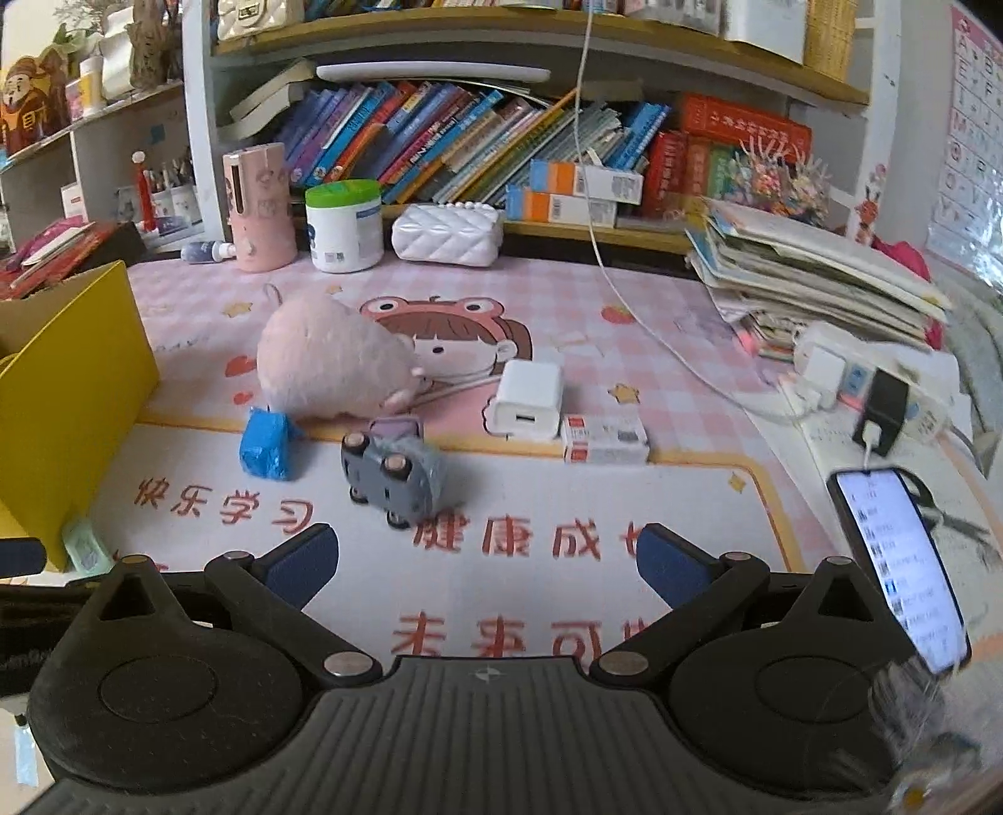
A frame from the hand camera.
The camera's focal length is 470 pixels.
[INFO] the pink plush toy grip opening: 0.070 metres
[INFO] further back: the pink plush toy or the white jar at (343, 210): the white jar
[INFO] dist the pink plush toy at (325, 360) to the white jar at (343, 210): 0.293 metres
